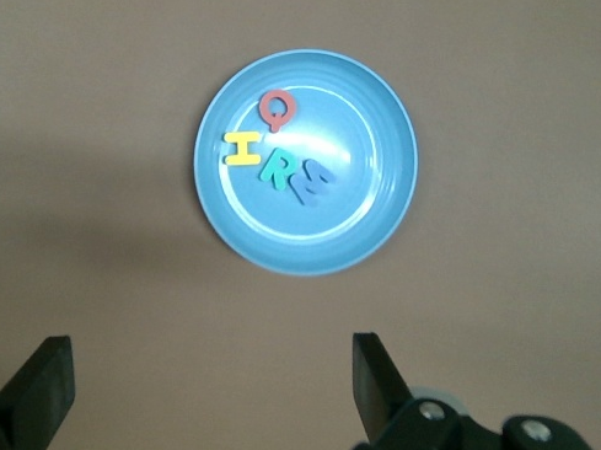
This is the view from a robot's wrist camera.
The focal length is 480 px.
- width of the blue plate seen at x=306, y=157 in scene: 19.5 centimeters
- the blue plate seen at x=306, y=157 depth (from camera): 42.9 centimeters
